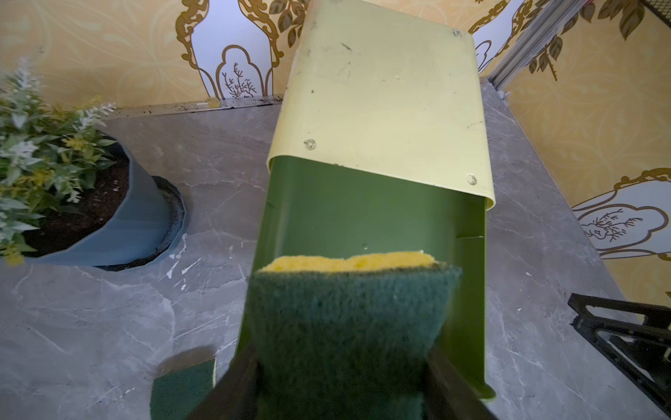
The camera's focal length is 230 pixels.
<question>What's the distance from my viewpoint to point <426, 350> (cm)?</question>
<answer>7.2 centimeters</answer>
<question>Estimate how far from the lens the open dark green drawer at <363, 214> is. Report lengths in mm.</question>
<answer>243 millimeters</answer>
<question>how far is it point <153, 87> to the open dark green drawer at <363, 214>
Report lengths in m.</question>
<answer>0.434 meters</answer>
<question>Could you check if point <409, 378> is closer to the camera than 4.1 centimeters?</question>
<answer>no</answer>
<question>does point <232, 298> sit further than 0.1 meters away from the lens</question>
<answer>yes</answer>
